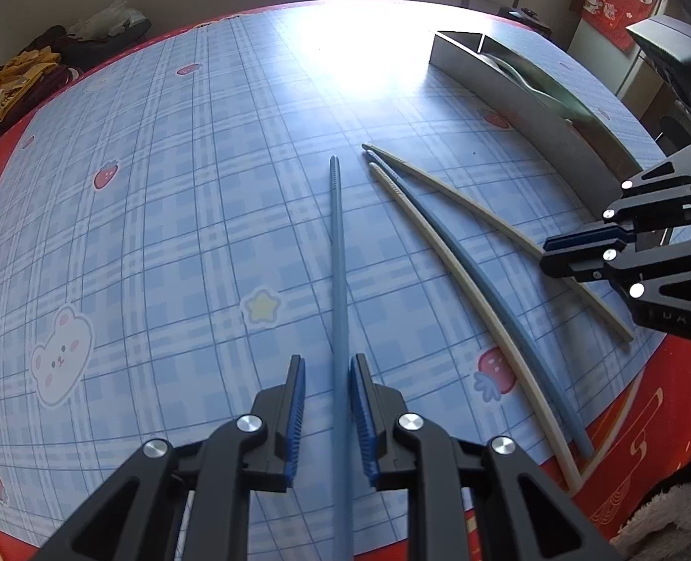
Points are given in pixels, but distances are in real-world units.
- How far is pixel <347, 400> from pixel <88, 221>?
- roughly 20.6 cm
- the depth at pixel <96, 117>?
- roughly 21.1 cm
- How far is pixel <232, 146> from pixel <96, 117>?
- roughly 21.2 cm
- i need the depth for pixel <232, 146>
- roughly 18.2 cm
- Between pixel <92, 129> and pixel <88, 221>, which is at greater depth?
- pixel <92, 129>
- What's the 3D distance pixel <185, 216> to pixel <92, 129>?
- roughly 20.4 cm
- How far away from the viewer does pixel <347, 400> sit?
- roughly 12.4 cm
